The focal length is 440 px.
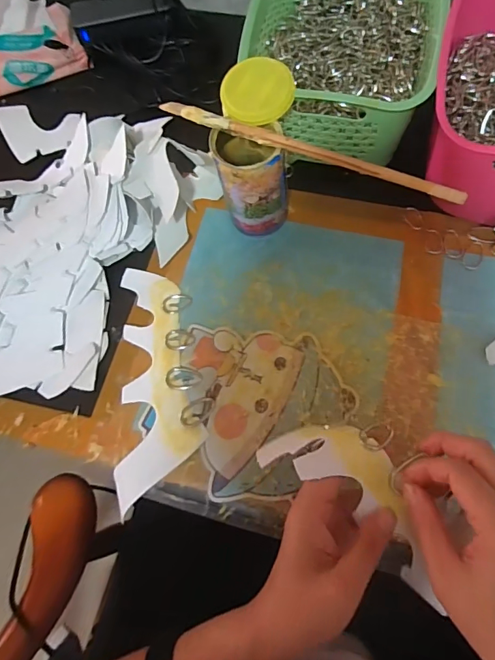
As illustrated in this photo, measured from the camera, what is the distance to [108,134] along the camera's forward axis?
504mm

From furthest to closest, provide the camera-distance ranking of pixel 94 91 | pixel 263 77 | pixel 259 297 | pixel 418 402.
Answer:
pixel 94 91
pixel 259 297
pixel 418 402
pixel 263 77

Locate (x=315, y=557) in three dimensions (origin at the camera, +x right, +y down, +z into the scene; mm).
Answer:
(44, 141, 293)

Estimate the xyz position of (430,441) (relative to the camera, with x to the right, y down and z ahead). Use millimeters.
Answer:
(128, 76, 305)

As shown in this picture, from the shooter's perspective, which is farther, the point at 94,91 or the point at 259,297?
the point at 94,91

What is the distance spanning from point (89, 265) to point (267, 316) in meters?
0.192

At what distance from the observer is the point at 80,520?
20.14 inches

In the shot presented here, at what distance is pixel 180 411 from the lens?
42.4 centimetres

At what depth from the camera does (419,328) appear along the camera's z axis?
0.419 metres

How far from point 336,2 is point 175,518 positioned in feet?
2.274

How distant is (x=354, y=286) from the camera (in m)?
0.435

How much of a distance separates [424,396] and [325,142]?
0.271 metres

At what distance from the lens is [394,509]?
0.307m

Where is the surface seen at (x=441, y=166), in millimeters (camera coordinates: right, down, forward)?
(190, -159, 395)

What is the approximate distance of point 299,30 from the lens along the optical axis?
47.4 cm

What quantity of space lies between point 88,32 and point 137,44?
6.9 cm

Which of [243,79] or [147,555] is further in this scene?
[147,555]

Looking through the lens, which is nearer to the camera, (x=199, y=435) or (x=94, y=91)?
(x=199, y=435)

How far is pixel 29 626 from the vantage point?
46.5 cm

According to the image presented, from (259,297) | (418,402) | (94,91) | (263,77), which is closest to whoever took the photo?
(263,77)

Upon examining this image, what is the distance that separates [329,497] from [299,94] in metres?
0.324

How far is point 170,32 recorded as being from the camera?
0.574 metres

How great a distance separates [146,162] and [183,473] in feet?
1.028
